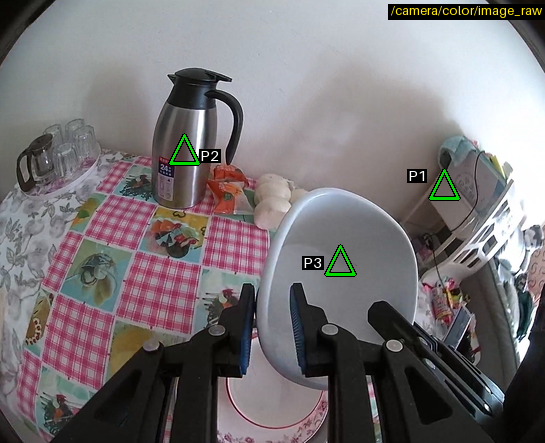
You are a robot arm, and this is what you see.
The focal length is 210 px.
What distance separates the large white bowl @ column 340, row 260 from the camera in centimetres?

16.0

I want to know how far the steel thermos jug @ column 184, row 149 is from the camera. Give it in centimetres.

33.6

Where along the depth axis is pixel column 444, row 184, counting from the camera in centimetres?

56.8

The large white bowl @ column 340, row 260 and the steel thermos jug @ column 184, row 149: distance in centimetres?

31.4

